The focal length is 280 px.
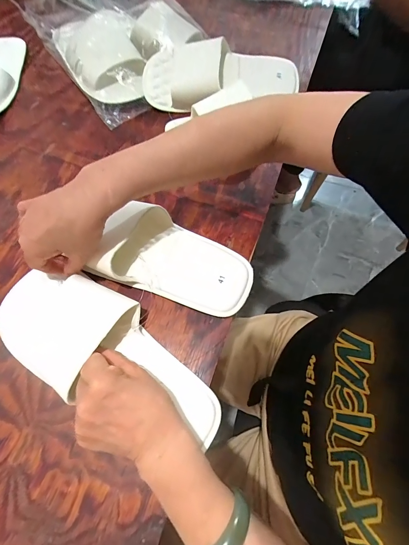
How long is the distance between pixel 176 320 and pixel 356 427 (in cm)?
20.0

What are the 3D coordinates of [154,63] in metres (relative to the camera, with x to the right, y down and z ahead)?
(-0.080, -0.337, 0.455)

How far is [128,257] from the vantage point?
1.180 ft

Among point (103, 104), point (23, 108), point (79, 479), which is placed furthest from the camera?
point (23, 108)

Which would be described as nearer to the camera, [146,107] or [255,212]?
[255,212]

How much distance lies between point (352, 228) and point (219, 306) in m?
1.04

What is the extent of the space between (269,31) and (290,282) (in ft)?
2.43

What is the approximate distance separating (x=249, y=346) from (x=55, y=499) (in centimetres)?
30.7

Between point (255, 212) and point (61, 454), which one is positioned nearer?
point (61, 454)

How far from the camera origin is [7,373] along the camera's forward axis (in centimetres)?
31.0

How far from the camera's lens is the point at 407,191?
0.25 m

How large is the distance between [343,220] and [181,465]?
1183 mm

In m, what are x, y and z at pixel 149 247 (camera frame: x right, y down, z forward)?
(-0.070, -0.031, 0.356)

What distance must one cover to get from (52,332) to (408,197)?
1.231 ft

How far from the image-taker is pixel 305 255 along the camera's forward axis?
3.582 ft

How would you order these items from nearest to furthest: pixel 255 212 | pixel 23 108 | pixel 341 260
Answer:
pixel 255 212 < pixel 23 108 < pixel 341 260

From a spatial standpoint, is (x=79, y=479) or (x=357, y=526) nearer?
(x=357, y=526)

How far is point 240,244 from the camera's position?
1.220ft

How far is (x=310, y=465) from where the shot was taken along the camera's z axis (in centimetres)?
27.6

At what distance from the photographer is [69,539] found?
0.832 feet

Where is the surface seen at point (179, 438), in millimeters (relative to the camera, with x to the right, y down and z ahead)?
(-22, 142, 240)

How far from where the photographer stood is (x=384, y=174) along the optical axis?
245 mm

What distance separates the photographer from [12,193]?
1.338 feet
